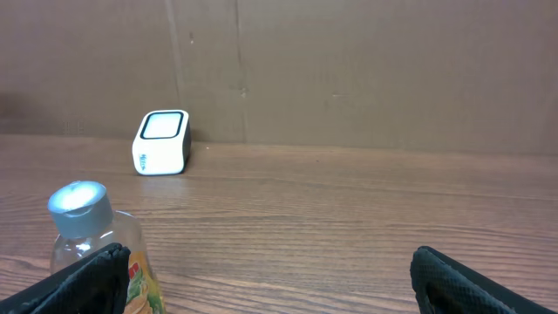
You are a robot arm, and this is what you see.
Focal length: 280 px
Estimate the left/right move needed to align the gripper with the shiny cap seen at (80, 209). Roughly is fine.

12 centimetres left

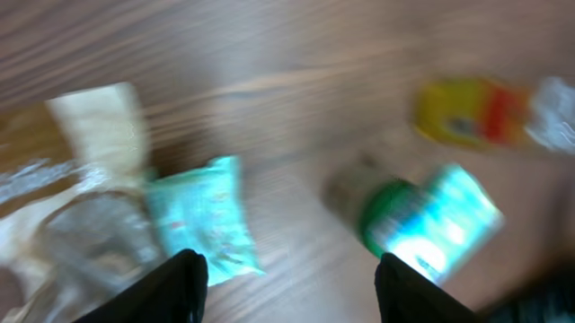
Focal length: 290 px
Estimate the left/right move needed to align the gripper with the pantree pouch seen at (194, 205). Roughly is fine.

7 centimetres left

